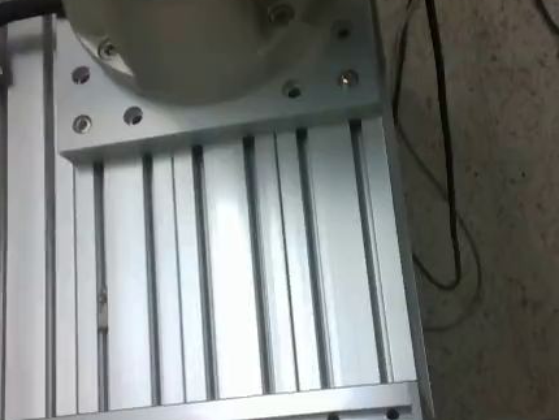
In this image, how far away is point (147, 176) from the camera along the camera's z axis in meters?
0.456

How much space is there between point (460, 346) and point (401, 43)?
0.520 metres

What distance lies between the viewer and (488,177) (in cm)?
127.1

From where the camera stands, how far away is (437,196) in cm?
127.5

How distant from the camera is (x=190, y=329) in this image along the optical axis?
1.386 feet

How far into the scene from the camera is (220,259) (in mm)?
432

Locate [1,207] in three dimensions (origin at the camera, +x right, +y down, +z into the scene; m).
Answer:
(-0.165, -0.001, 0.471)

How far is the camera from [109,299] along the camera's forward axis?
1.434 feet

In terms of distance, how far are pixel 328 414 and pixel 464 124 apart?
3.236ft

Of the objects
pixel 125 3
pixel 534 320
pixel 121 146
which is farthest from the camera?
pixel 534 320

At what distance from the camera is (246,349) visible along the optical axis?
16.29 inches

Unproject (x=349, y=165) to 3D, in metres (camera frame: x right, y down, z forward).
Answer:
(0.038, -0.024, 0.433)

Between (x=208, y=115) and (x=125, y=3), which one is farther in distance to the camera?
(x=208, y=115)

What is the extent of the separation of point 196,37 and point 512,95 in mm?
1018

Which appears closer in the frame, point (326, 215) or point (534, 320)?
point (326, 215)

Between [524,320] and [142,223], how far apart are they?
878 mm

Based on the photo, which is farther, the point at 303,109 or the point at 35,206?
the point at 35,206

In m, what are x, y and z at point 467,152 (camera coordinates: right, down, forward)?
(0.302, -0.092, 1.291)

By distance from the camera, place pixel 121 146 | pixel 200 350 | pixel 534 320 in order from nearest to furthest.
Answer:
pixel 200 350, pixel 121 146, pixel 534 320

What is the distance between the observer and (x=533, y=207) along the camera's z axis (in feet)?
4.070

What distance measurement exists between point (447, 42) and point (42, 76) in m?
0.990

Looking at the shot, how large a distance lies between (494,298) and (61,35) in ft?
2.931

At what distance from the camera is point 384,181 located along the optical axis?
1.391ft
